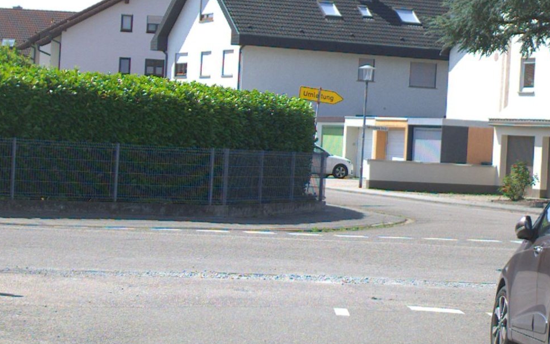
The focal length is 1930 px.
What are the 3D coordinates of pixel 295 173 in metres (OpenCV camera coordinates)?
(0.43, 0.03, 39.85)

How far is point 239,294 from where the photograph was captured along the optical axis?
62.0 feet

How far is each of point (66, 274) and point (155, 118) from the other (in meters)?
15.1

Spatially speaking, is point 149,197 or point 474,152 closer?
point 149,197

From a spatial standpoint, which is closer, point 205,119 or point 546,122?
point 205,119

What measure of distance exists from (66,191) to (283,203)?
589cm

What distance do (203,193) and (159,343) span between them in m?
21.2

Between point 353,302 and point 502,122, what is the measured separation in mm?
55546

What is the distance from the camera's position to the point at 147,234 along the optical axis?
92.6ft

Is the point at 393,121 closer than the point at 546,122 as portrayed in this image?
No

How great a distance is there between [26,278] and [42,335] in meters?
4.01

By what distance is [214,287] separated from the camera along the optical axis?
1950cm

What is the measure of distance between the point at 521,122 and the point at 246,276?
1902 inches

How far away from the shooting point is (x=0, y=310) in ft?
55.2

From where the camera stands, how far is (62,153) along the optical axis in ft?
111

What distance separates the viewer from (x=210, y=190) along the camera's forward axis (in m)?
36.3

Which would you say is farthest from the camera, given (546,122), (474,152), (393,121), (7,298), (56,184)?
(393,121)

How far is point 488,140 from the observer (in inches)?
2899

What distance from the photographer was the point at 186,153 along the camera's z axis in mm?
35713

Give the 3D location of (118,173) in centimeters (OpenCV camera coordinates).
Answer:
(-282, 2, 3478)

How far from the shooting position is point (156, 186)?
35.3m

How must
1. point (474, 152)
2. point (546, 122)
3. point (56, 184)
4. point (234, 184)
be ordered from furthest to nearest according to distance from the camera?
point (474, 152)
point (546, 122)
point (234, 184)
point (56, 184)

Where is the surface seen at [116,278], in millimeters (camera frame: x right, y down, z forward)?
(-1627, 1082, 19847)
